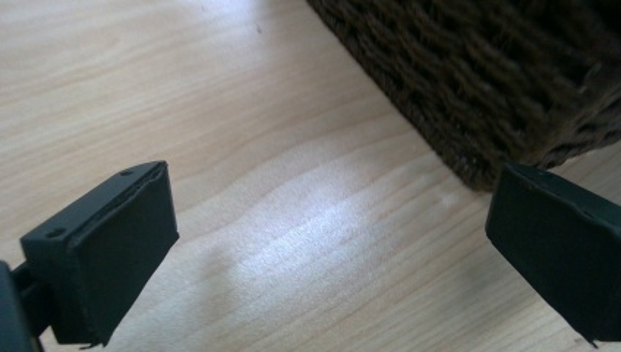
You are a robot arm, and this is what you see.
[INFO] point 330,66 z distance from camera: 6.7 in
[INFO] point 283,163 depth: 5.5 in
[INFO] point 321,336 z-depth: 4.3 in
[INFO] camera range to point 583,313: 2.5 in
